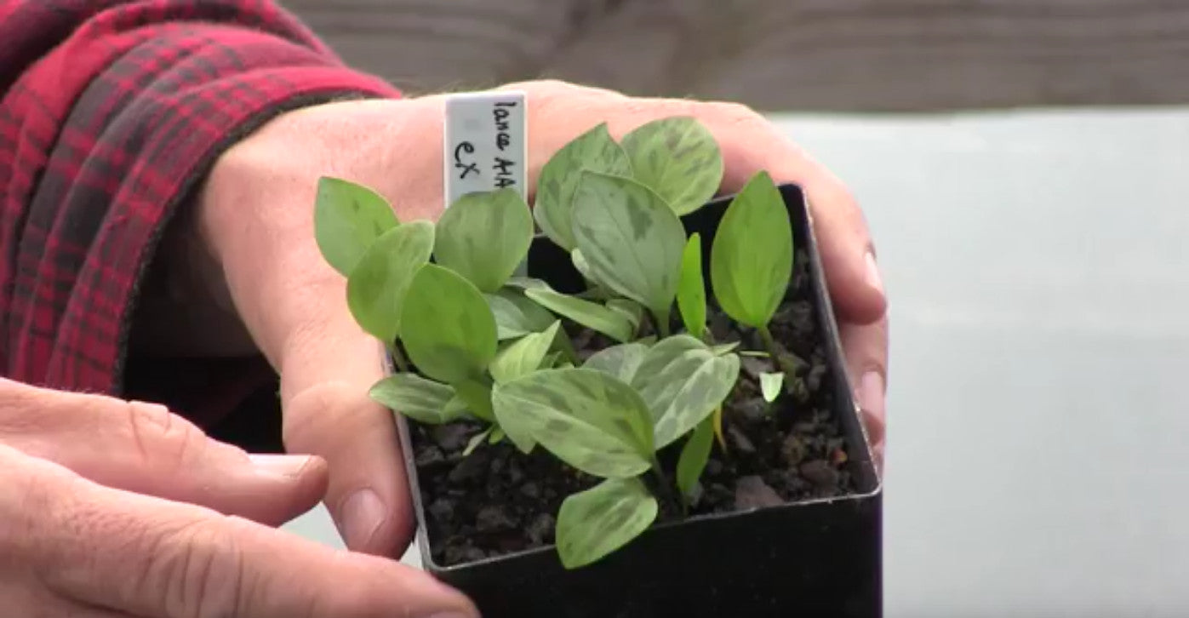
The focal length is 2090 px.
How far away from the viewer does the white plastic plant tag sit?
Approx. 41.6 centimetres.

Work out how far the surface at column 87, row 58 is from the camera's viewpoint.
Approx. 57.1 centimetres.

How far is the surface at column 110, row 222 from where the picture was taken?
Approx. 53.0 centimetres.

